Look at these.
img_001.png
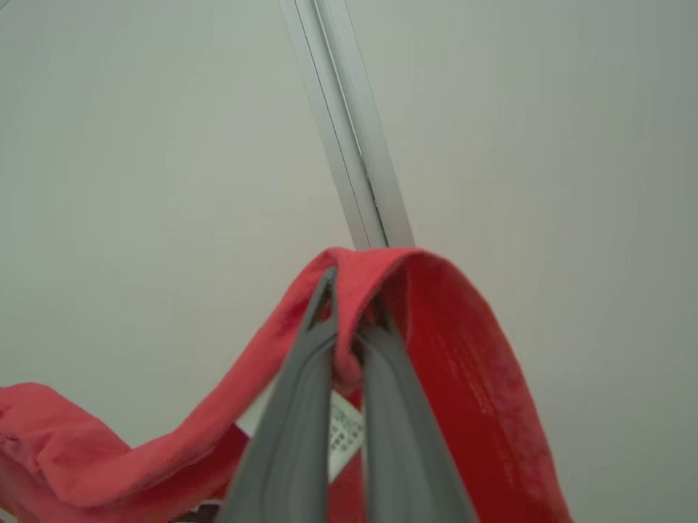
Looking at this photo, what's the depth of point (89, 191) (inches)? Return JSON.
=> {"value_in": 20.4}
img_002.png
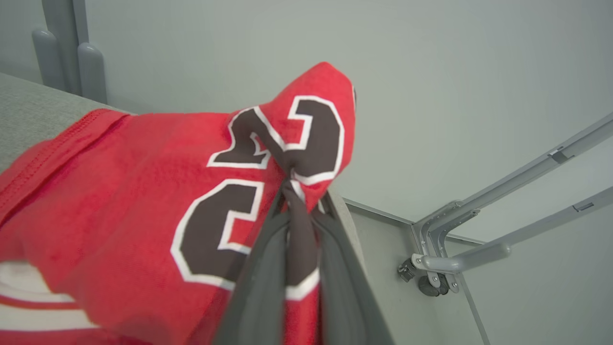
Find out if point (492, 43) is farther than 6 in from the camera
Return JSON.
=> {"value": true}
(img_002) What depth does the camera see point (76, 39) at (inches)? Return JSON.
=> {"value_in": 14.2}
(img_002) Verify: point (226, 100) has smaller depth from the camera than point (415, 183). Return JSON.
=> {"value": true}
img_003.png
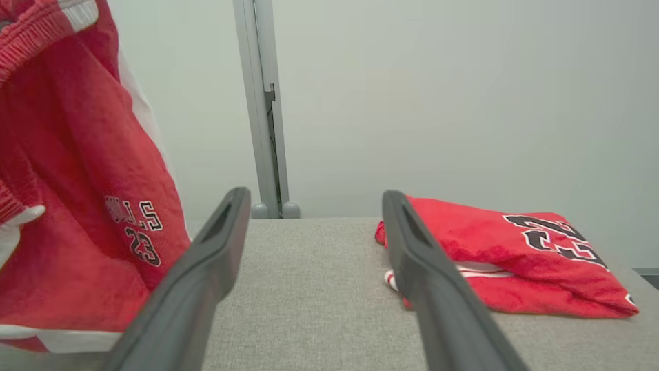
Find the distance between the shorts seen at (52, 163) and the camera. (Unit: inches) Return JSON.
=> {"value_in": 8.4}
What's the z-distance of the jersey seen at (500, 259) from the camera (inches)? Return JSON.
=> {"value_in": 12.0}
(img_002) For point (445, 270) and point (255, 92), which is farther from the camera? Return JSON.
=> {"value": "point (445, 270)"}
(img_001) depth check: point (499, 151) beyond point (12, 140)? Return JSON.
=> {"value": false}
